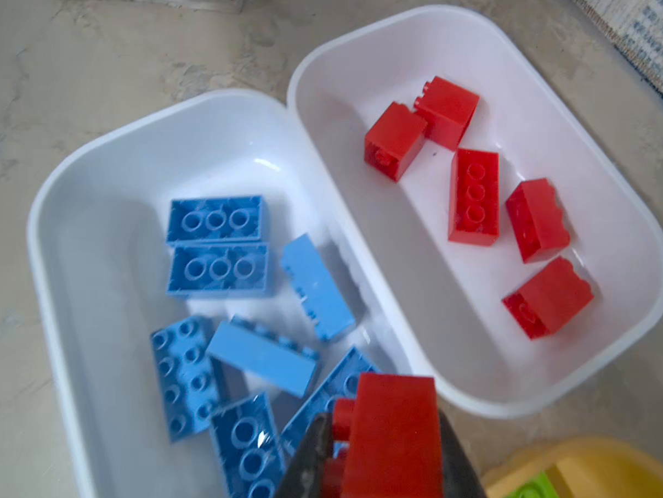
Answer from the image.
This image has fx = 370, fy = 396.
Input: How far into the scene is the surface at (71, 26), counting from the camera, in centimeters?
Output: 37.3
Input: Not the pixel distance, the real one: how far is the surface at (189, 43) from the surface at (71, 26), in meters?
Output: 0.116
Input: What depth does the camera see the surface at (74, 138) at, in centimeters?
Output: 33.3
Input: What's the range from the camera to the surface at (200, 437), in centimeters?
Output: 25.2
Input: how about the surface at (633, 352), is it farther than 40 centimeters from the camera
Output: no
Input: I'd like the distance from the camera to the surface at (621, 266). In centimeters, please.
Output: 21.2
